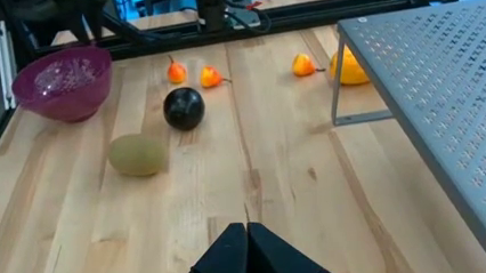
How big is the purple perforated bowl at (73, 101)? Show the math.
Actual size ≈ 14.6 cm
Opposite edges: (13, 84), (110, 84)
Size in the image = 110 - 13 = 97 px
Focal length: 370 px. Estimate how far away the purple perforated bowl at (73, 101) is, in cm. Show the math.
Distance from the camera = focal length × actual size / size in the image = 370 × 14.6 / 97 = 55.7 cm
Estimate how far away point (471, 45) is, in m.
0.333
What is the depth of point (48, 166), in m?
0.515
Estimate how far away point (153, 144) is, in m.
0.456
